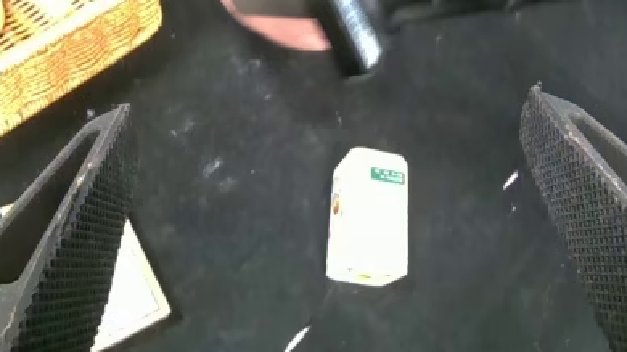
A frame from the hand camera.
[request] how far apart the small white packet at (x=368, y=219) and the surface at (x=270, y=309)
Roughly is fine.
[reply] approximately 8 cm
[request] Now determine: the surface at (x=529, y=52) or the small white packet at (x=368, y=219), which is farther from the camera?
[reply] the surface at (x=529, y=52)
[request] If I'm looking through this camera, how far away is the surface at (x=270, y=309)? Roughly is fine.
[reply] approximately 33 cm
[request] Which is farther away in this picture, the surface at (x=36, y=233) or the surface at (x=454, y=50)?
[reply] the surface at (x=454, y=50)
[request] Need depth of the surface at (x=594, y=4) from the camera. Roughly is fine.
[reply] approximately 54 cm
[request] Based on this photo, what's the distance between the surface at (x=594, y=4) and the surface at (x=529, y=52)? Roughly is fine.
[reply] approximately 12 cm
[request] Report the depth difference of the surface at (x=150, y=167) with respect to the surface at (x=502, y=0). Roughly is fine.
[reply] approximately 13 cm
